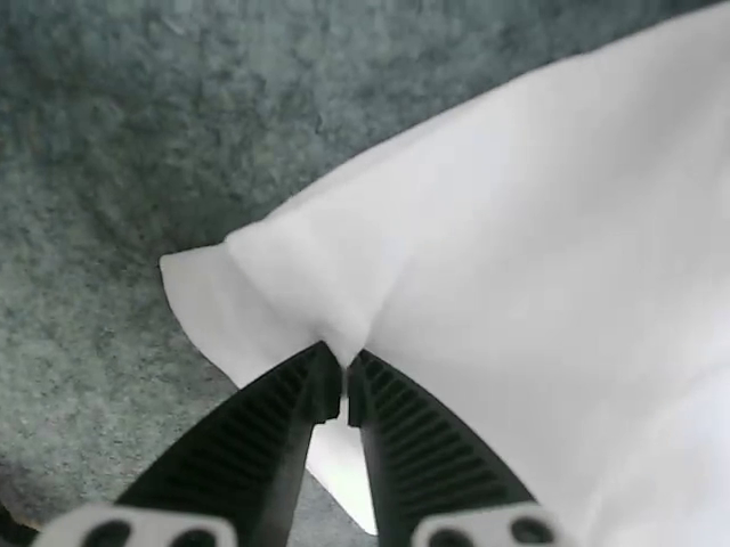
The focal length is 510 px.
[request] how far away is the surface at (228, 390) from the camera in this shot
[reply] 140 mm
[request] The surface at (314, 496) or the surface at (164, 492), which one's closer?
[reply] the surface at (164, 492)
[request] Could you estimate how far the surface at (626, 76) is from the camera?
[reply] 90 mm
